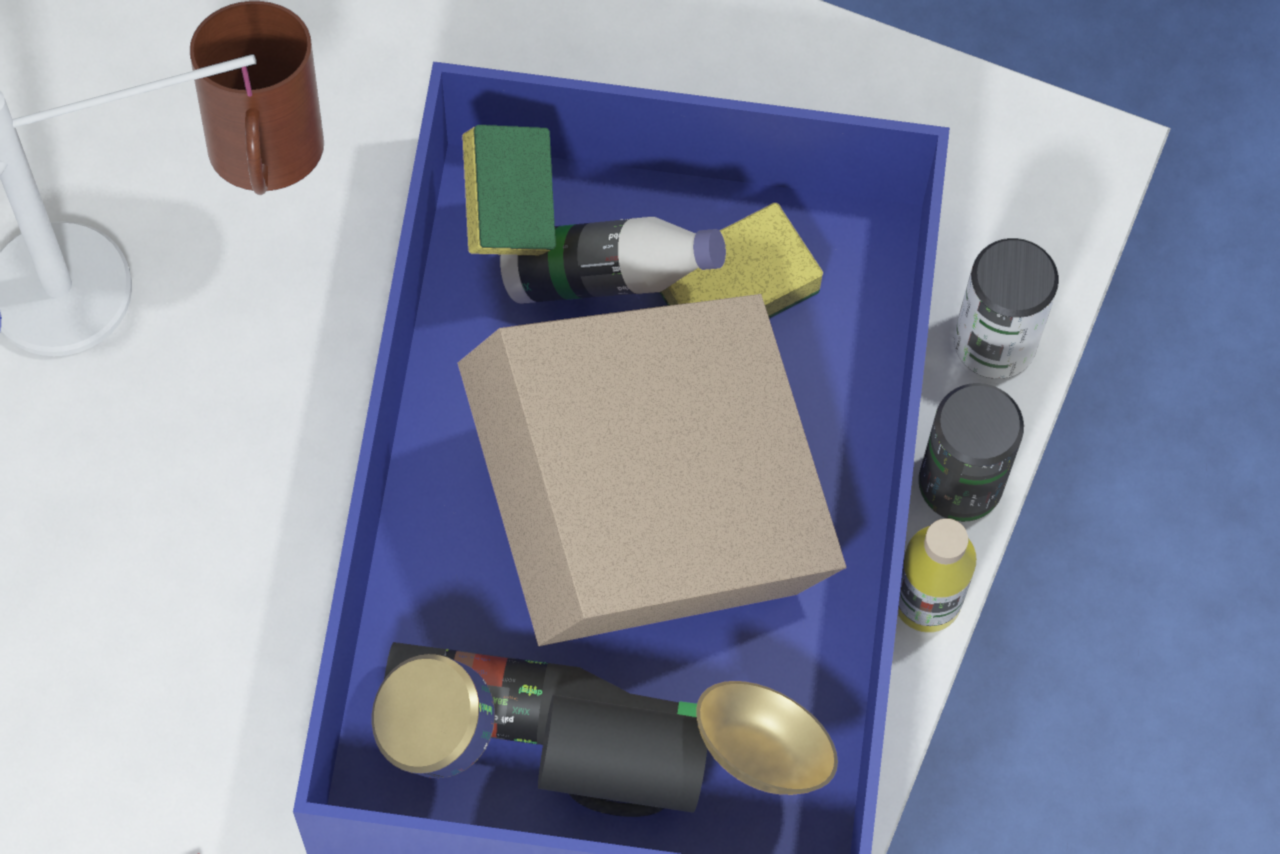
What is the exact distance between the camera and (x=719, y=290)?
2308mm

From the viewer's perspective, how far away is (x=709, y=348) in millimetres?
2196

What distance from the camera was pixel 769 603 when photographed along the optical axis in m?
2.25

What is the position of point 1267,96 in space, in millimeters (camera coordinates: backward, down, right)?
(-3134, -348, 661)

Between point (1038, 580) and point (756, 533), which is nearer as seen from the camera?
point (756, 533)

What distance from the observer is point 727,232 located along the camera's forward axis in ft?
7.64

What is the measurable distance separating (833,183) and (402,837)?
0.64 metres

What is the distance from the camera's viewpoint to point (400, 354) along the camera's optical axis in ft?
7.42

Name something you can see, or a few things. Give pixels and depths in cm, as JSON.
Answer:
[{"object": "can", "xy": [1005, 307], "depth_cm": 221.4}]

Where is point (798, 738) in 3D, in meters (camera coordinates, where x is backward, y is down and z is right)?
(-2.135, 0.224, 0.114)

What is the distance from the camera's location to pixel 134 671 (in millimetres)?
2220

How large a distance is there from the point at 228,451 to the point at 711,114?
1.487ft

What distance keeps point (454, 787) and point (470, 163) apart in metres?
0.47

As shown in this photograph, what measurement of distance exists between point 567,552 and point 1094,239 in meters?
0.56

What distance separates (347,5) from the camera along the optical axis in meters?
2.44

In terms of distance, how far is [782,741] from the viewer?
213.4 centimetres

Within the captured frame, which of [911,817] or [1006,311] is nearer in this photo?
[1006,311]

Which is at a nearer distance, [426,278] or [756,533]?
[756,533]
